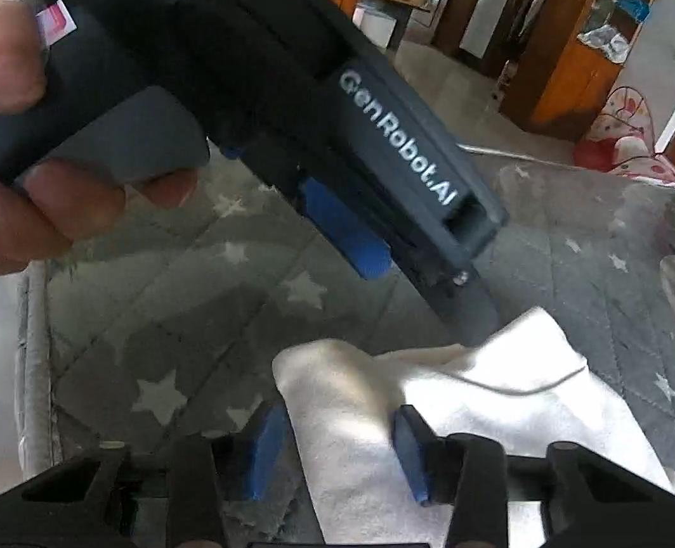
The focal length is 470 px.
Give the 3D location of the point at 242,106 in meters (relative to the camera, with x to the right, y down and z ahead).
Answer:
(-0.023, -0.041, 0.109)

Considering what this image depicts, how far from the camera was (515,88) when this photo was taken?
3169 millimetres

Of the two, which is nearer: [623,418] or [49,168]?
[49,168]

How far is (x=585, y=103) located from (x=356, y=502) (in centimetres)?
390.4

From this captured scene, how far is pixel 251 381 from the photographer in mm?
184

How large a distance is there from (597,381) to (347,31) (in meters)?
0.197

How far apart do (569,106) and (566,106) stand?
0.151ft

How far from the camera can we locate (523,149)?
2.847 metres

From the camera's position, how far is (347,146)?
9.5 centimetres

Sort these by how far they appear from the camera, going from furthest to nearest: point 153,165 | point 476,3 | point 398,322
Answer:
point 476,3 → point 398,322 → point 153,165

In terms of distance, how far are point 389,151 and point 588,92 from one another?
12.642ft

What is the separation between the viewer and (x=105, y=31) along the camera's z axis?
0.330ft

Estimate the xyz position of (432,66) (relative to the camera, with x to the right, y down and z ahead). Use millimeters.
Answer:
(849, -1867, 3890)

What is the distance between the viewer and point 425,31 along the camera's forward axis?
4.508m

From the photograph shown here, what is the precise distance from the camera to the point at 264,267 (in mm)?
238

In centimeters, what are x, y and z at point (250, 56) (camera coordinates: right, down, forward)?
(-1.8, -4.5, 8.9)

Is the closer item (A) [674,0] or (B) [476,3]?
(A) [674,0]

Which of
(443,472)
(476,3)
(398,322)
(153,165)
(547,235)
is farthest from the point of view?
(476,3)

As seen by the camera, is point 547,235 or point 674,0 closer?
point 547,235

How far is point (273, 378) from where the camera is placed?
18.8 cm

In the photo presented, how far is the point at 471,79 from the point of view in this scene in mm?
3950

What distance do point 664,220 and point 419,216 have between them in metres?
0.649

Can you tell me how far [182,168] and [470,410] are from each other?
0.128 meters
